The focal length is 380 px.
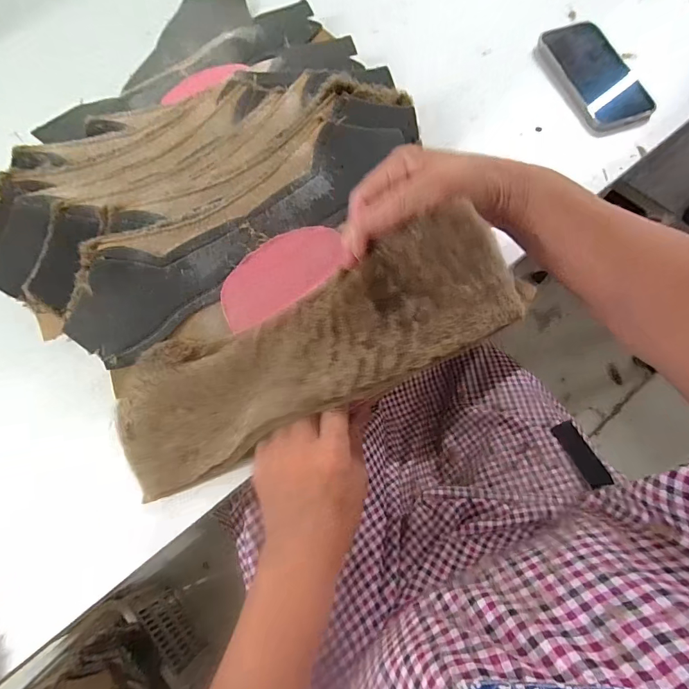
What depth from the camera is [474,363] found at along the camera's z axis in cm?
57.6

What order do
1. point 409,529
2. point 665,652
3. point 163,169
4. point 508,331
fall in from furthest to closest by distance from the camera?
point 508,331 > point 409,529 > point 163,169 > point 665,652

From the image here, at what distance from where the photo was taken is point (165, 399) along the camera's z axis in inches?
12.67

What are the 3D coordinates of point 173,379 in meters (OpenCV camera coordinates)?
(-0.145, 0.030, 0.323)

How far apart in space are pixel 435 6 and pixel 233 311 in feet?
1.60

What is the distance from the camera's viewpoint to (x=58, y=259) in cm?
33.2

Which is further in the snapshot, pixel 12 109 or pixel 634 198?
pixel 634 198

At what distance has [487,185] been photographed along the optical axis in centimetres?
25.8

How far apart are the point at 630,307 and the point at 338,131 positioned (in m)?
0.28

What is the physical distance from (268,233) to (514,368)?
41.0 centimetres

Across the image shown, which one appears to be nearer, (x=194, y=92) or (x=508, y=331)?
(x=194, y=92)

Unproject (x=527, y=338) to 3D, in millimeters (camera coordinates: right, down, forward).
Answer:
(514, -17, 1063)

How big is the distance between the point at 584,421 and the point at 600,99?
83.9cm

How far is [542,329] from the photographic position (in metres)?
1.02

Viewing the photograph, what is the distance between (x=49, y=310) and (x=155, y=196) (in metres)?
0.14

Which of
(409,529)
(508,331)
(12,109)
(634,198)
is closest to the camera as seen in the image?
(409,529)

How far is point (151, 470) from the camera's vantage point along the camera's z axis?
0.32 m

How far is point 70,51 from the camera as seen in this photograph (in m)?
0.59

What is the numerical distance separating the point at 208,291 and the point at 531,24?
52.6 cm

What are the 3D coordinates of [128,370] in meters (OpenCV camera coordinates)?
(-0.186, 0.023, 0.328)

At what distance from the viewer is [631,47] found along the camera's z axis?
465 mm

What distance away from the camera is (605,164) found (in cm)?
41.3

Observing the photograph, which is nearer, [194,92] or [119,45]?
[194,92]
